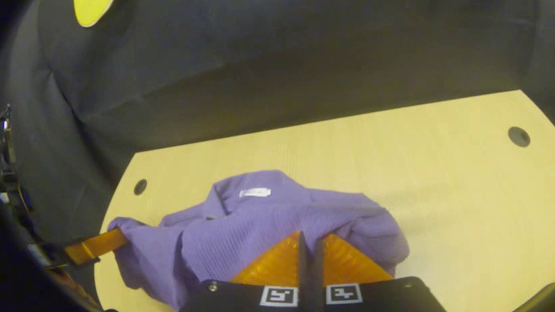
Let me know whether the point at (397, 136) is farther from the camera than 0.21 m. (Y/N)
Y

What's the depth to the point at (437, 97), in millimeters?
~330 mm

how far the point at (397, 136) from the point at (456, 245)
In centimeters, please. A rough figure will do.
~24 cm

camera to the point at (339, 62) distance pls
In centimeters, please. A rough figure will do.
~32 cm

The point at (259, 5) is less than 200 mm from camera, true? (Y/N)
N

